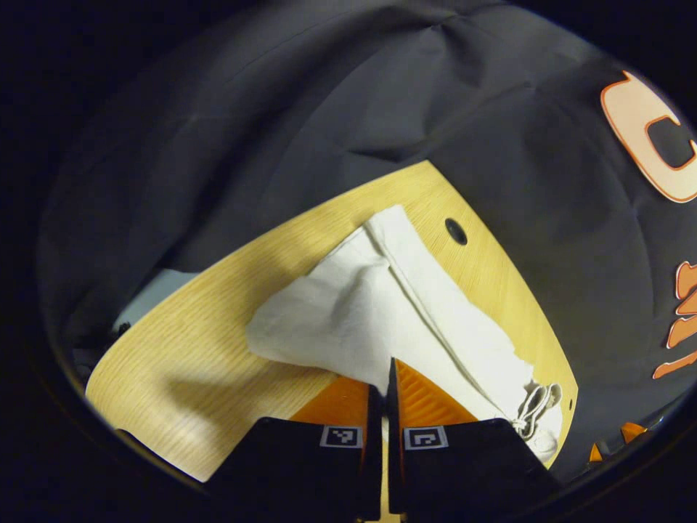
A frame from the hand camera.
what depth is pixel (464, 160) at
Roughly 5.7 in from the viewpoint.
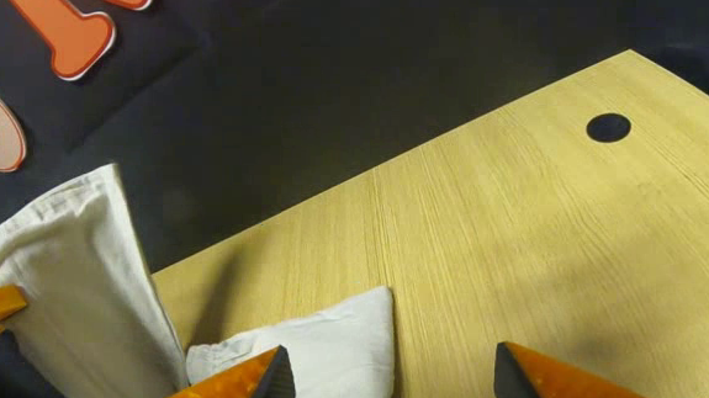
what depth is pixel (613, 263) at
Roughly 11.0 in from the viewpoint.
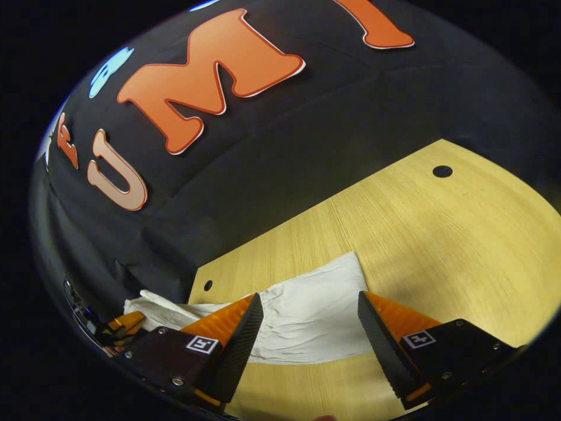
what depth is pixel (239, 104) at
Roughly 12.4 in from the viewpoint.
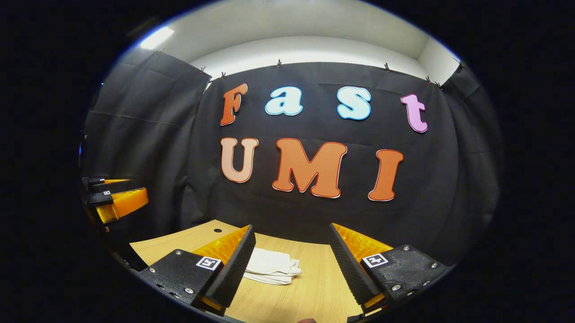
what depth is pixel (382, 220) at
Roughly 24.6 in from the viewpoint.
